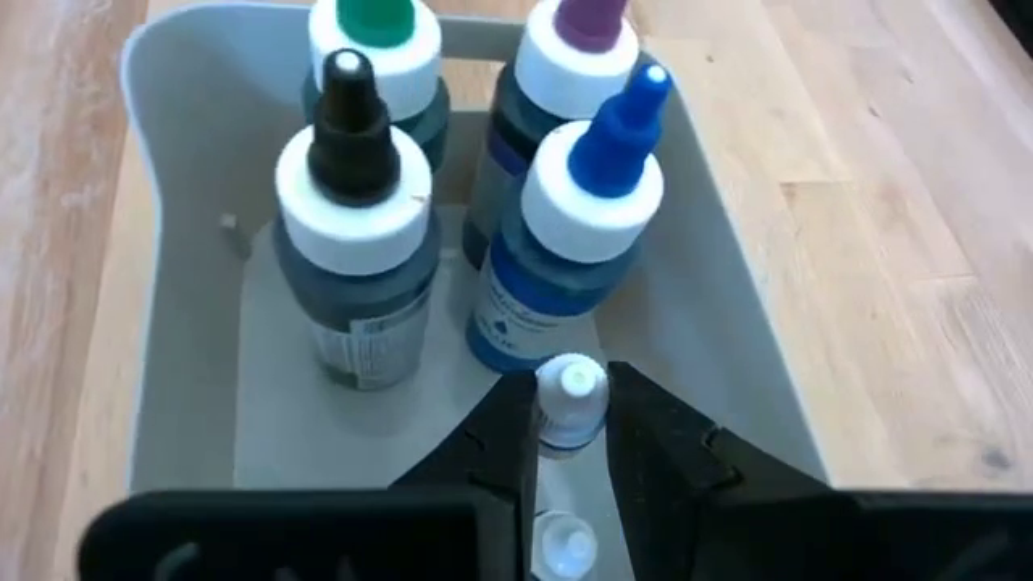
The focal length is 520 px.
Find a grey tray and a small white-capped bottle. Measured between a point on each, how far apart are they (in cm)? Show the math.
Grey tray: pixel (178, 257), depth: about 13.0 cm
Small white-capped bottle: pixel (568, 396), depth: about 9.4 cm
Offset across the image: about 9.8 cm
Depth offset = 13.0 - 9.4 = 3.6 cm
Straight-line distance = sqrt(offset across the image^2 + depth offset^2) = sqrt(9.8^2 + 3.6^2) = 10.4 cm
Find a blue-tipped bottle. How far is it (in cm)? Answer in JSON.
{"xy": [575, 242], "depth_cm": 10.7}
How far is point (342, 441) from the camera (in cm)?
16.4
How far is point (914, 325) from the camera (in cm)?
23.7
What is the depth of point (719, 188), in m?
0.135
